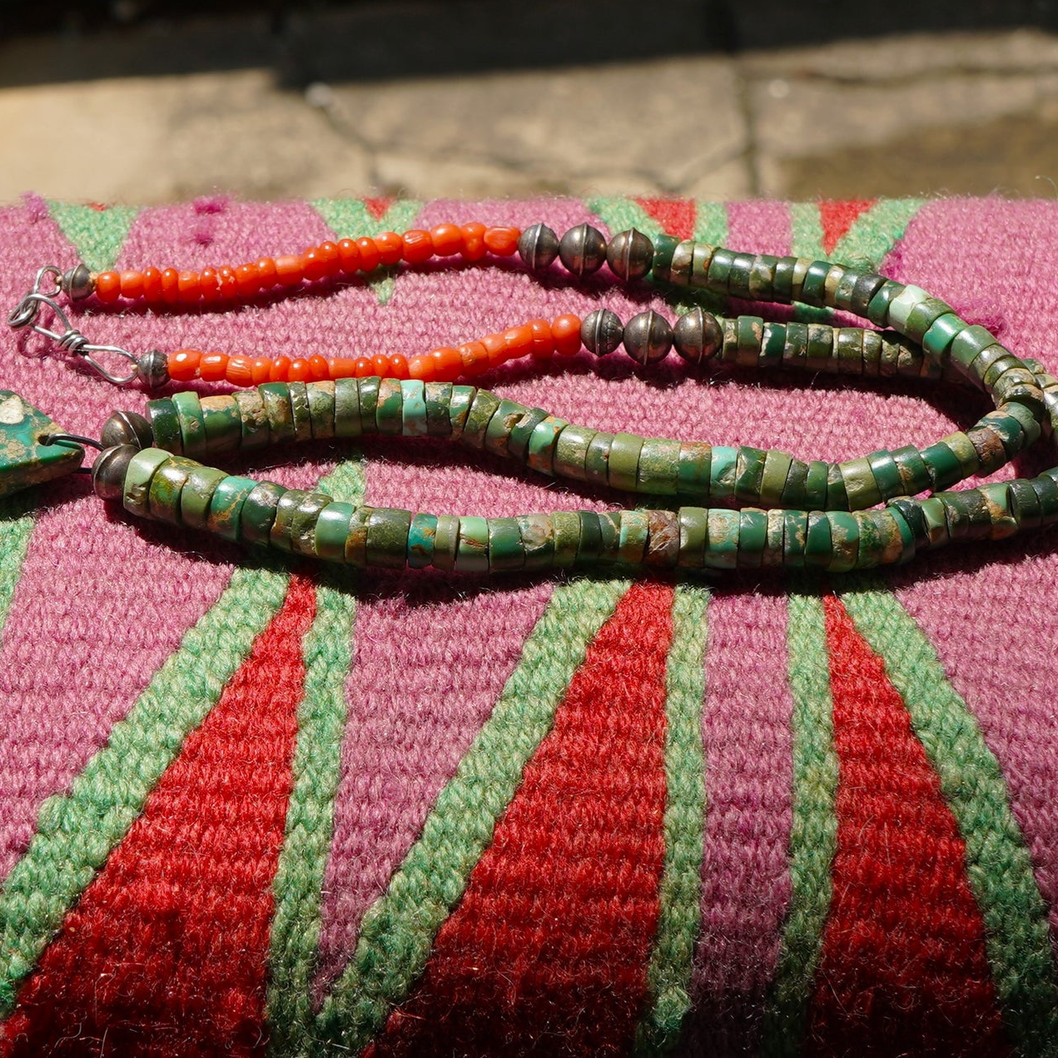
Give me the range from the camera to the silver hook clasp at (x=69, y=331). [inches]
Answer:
Approximately 12.0 inches.
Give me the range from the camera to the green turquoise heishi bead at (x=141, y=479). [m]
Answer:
The depth is 0.282 metres.
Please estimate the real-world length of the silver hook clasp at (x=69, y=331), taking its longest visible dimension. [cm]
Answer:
Best guess, 2.2 centimetres.
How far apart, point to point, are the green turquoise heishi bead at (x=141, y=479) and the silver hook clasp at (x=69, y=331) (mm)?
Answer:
Approximately 37 millimetres.
